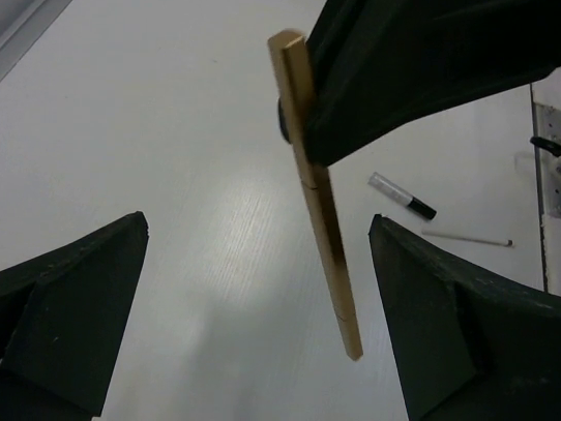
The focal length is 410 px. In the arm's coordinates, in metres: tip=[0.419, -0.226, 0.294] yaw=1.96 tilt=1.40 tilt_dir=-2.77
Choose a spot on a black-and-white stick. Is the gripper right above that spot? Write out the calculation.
Black-and-white stick: pixel (404, 197)
Where the gripper would land: (257, 223)
Offset right in the picture ≈ 0.207 m
Offset up in the picture ≈ 0.171 m
Picture right, in the arm's axes = (cos(yaw), sin(yaw)) = (cos(1.96), sin(1.96)) = (-0.379, 0.925)
Picture up, in the arm's axes = (-sin(yaw), cos(yaw)) = (-0.925, -0.379)
Move = offset right × picture right + offset up × picture up = 0.207 × (-0.379, 0.925) + 0.171 × (-0.925, -0.379) = (-0.237, 0.127) m
New position = tip + move = (0.419, -0.226) + (-0.237, 0.127) = (0.182, -0.099) m
Length of the move = √((-0.237)² + 0.127²) = 0.269 m
Lined up (within 0.02 m)? 0.269 ≥ 0.02, so no
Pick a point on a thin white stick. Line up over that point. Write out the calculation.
Thin white stick: pixel (467, 238)
Where the gripper would land: (257, 223)
Offset right in the picture ≈ 0.285 m
Offset up in the picture ≈ 0.123 m, ignoring height (the point only appears below the landing spot because of the viewpoint)
Picture right, in the arm's axes = (cos(yaw), sin(yaw)) = (cos(1.96), sin(1.96)) = (-0.379, 0.925)
Picture up, in the arm's axes = (-sin(yaw), cos(yaw)) = (-0.925, -0.379)
Move = offset right × picture right + offset up × picture up = 0.285 × (-0.379, 0.925) + 0.123 × (-0.925, -0.379) = (-0.222, 0.217) m
New position = tip + move = (0.419, -0.226) + (-0.222, 0.217) = (0.197, -0.009) m
Length of the move = √((-0.222)² + 0.217²) = 0.310 m
Lined up before moving (within 0.02 m)? 0.310 ≥ 0.02, so no
